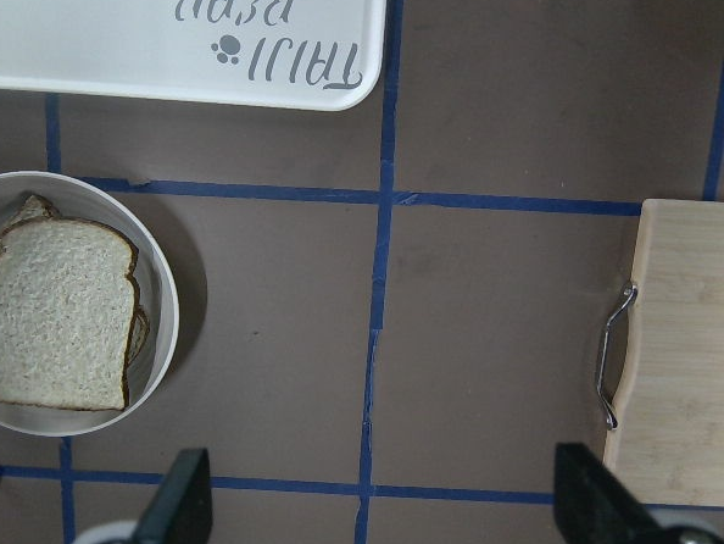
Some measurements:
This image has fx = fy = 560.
Question: How far left or right should I steer the arm to line up with the bread at pixel (59,300)? Reply in plain English.
Answer: Close to 20.6 centimetres left.

Question: How far away does the bread at pixel (59,300) sit from the point where this was shot? Reply in plain English.
Answer: Approximately 39.2 centimetres.

Question: vertical offset of the bread at pixel (59,300) from the tool axis in the end effector's frame? Reply in plain English.
Answer: Shift 0.5 centimetres up to line up.

